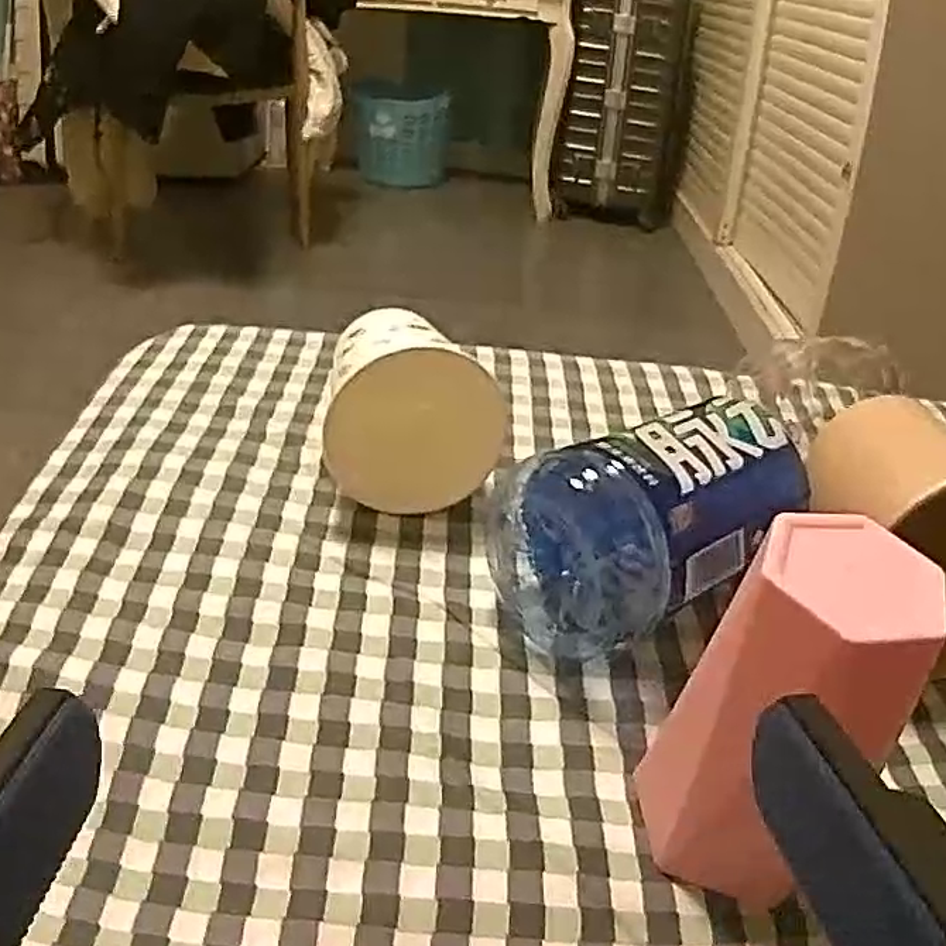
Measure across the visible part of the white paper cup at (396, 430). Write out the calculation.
Actual size: about 7.4 cm
Edges: (346, 498), (459, 346)
Size in the image = sqrt((459 - 346)^2 + (498 - 346)^2) = 189 px
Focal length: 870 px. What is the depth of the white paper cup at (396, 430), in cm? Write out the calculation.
Distance = focal length * actual size / size in the image = 870 * 7.4 / 189 = 34.1 cm
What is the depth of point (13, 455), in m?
1.25
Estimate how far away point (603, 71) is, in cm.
215.2
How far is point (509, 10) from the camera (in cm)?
208.9
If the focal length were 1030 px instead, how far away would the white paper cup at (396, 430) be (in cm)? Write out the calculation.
Distance = focal length * actual size / size in the image = 1030 * 7.4 / 189 = 40.3 cm
